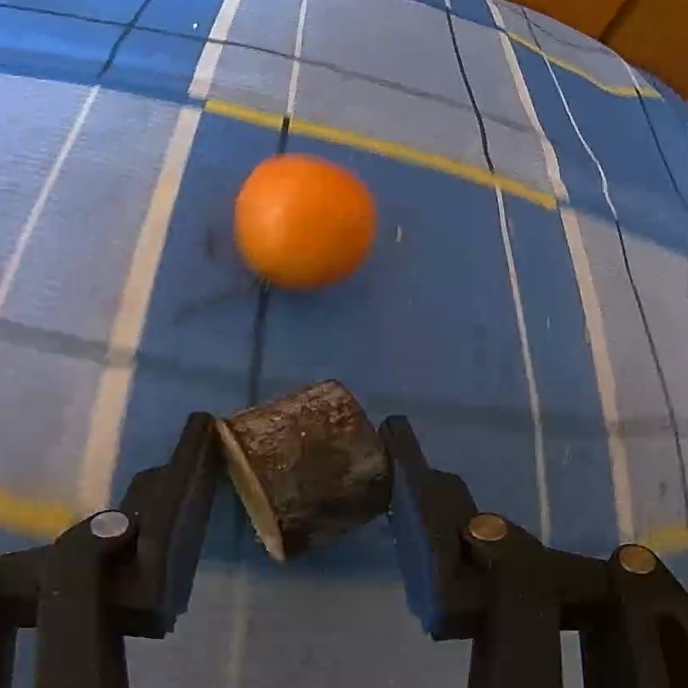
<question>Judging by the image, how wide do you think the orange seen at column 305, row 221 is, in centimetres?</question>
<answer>Approximately 4.1 centimetres.</answer>
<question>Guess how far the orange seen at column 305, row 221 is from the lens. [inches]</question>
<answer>Roughly 5.3 inches from the viewpoint.</answer>
